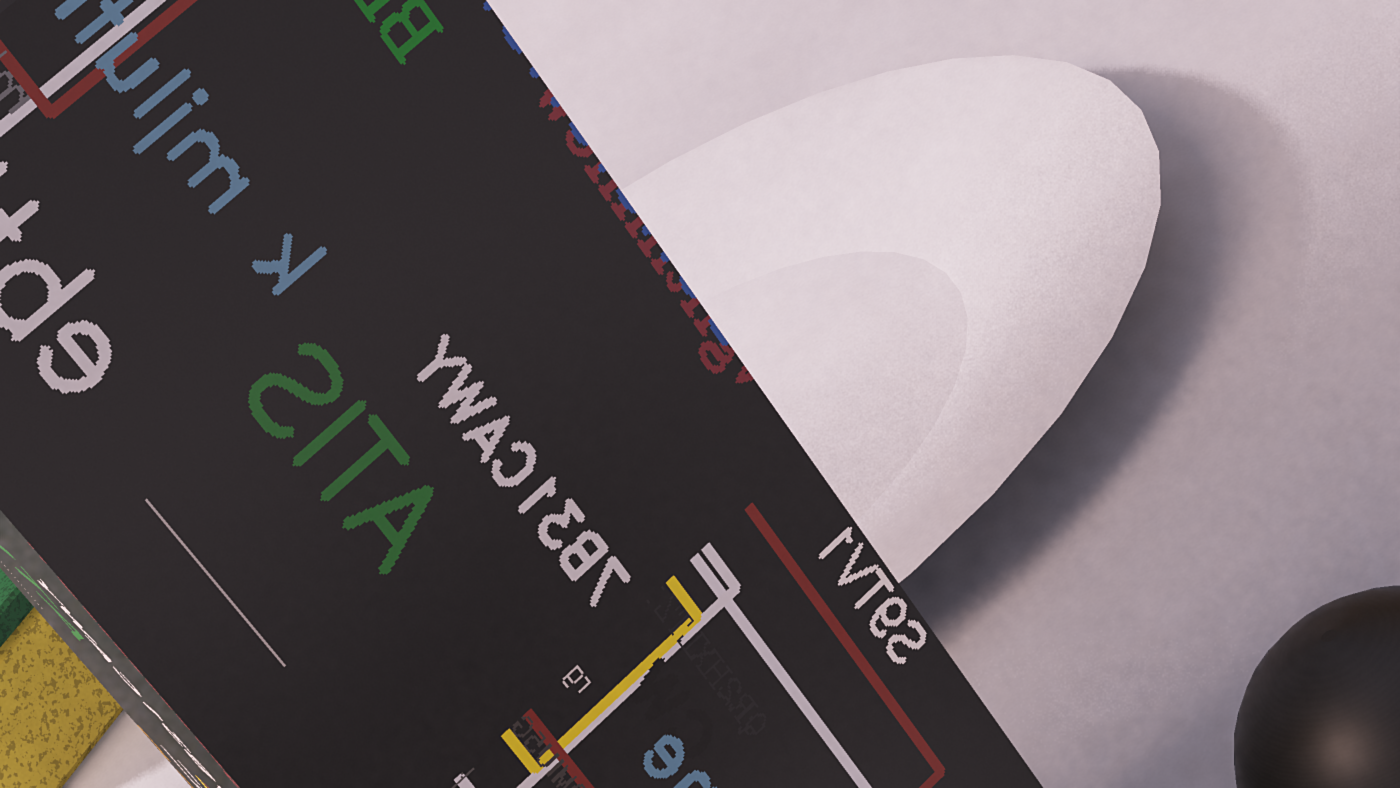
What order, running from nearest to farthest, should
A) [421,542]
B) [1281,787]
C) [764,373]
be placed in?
[421,542], [1281,787], [764,373]

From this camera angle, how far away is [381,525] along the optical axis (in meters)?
0.335

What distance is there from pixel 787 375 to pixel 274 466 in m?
0.300

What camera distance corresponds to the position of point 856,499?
56.9cm

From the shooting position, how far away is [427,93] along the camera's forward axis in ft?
1.081

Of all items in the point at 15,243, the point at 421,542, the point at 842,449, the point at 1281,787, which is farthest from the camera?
the point at 842,449

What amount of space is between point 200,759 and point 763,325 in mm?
307

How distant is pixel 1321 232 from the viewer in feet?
1.836

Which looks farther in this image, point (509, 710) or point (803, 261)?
point (803, 261)

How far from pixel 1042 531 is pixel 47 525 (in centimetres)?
24.8

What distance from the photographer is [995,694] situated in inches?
19.89

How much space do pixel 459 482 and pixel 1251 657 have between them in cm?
17.6

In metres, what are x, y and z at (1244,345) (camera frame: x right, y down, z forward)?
(0.093, -0.008, 0.545)

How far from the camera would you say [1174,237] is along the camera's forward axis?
588 mm

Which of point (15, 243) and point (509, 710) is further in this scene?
point (509, 710)

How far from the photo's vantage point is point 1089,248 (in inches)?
22.55

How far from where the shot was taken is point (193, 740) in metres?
0.337

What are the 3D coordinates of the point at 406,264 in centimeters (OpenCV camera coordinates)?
(-3.0, -1.3, 33.2)

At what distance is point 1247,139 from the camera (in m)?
0.601

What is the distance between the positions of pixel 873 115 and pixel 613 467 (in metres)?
0.333

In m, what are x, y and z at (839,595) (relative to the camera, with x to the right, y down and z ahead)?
(0.016, 0.023, 0.363)

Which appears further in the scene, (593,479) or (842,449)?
(842,449)

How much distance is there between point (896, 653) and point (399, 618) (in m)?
0.062
